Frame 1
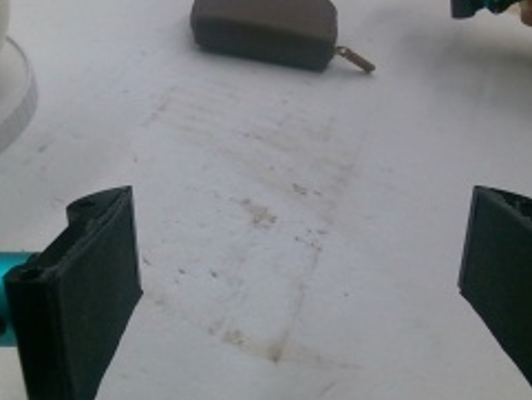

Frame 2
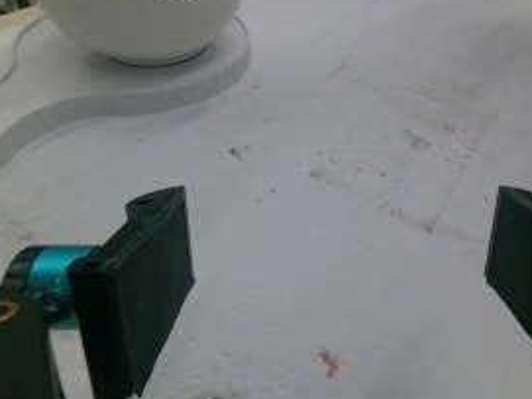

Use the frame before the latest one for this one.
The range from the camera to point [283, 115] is 31 centimeters.
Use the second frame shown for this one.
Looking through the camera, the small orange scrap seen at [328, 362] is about 17 centimeters away.
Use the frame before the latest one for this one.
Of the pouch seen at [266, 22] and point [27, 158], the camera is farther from the pouch seen at [266, 22].
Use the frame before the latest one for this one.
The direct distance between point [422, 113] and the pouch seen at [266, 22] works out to 13 centimeters.
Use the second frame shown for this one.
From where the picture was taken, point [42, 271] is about 8 centimeters away.
